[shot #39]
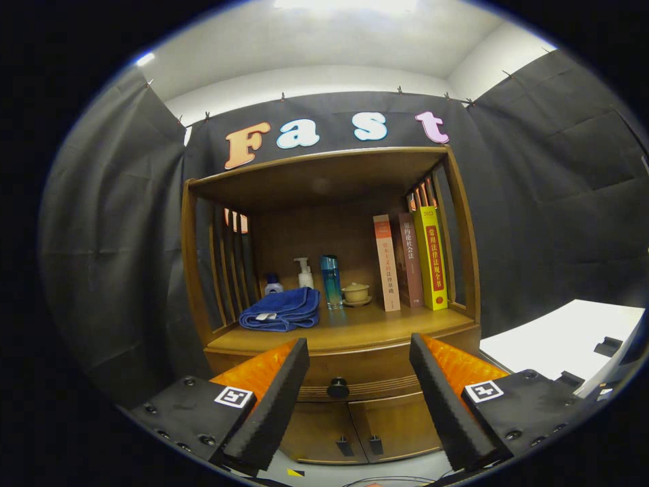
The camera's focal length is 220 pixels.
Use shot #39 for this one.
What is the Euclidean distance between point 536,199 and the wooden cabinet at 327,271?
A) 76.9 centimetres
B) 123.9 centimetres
B) 123.9 centimetres
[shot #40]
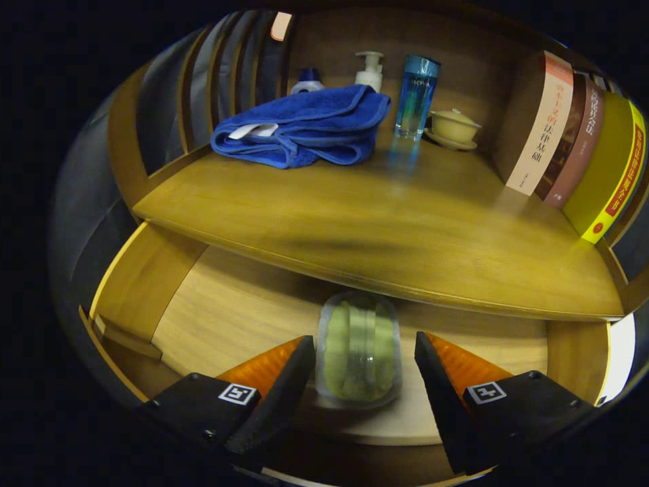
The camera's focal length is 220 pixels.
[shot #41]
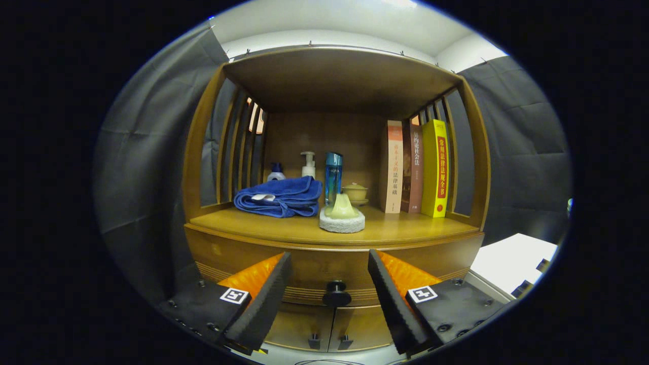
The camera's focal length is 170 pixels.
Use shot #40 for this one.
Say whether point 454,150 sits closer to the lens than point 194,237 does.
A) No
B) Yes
A) No
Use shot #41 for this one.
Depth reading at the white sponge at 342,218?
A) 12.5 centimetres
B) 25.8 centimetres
B) 25.8 centimetres
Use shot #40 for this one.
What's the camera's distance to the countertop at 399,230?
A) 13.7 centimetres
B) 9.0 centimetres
A) 13.7 centimetres
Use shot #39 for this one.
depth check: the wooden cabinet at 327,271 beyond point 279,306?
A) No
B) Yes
B) Yes
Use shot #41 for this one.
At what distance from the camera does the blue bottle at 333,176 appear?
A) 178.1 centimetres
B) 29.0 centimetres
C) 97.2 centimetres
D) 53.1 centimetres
D) 53.1 centimetres
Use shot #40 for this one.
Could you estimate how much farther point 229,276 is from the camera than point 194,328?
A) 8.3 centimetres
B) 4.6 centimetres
B) 4.6 centimetres
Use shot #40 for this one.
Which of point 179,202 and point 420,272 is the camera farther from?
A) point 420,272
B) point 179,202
B) point 179,202
